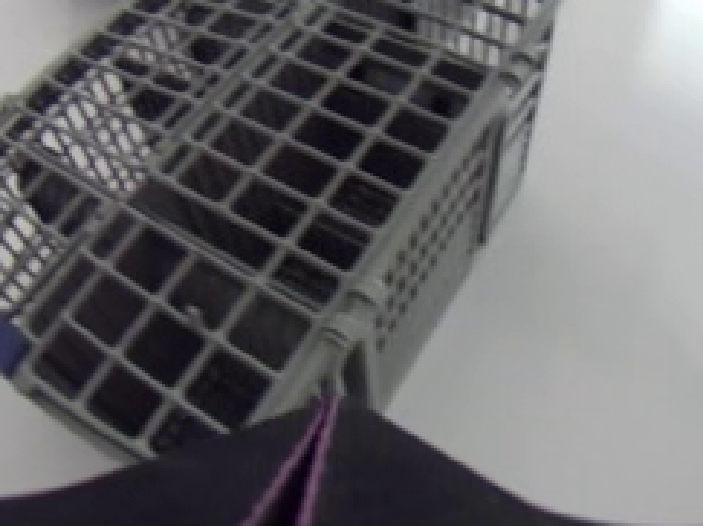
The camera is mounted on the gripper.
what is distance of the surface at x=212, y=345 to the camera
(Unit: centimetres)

I'd say 15.9 cm.

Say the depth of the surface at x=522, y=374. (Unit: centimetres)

27.0 cm or so.

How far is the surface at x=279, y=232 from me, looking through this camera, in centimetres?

Roughly 18.6 cm.

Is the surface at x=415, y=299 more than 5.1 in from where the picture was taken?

yep

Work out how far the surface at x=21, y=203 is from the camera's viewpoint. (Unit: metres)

Roughly 0.185 m from the viewpoint.

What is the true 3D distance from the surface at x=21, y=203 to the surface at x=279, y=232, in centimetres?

Around 8.2 cm, point to point.

